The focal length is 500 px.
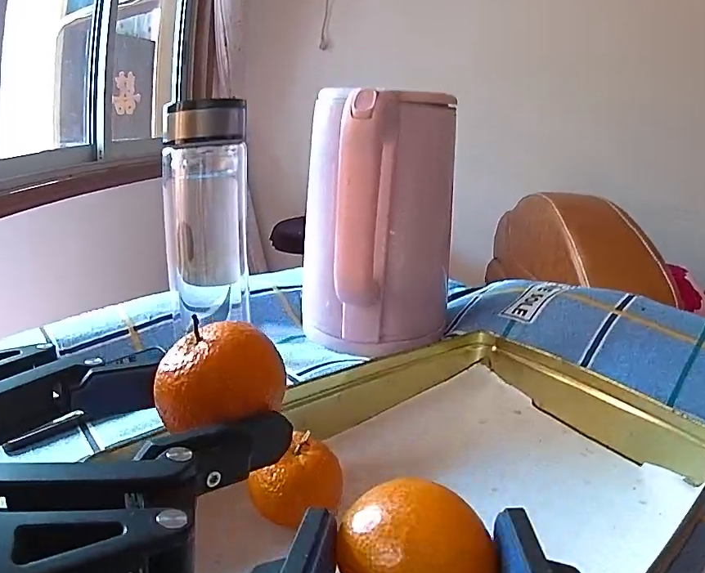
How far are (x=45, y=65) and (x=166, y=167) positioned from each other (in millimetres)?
1556

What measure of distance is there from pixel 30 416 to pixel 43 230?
136.2 cm

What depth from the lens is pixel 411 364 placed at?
321 mm

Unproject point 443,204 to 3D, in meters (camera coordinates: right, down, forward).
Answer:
(0.076, -0.072, 0.425)

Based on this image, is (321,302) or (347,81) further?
(347,81)

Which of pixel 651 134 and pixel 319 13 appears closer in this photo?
pixel 651 134

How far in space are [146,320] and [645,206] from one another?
2.461 m

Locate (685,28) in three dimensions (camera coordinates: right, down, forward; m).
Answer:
(1.600, -1.450, 1.920)

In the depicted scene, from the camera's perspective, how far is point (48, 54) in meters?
1.379

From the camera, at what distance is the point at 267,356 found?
0.540 feet

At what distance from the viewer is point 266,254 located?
2540 millimetres

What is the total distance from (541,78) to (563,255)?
137.9 cm

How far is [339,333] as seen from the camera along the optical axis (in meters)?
0.434

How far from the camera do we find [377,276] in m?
0.388

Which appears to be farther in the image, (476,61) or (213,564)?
(476,61)

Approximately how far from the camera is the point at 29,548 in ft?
0.259

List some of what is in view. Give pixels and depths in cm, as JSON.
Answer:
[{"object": "smoother orange", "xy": [415, 556], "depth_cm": 9.3}]

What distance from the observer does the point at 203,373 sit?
154 millimetres
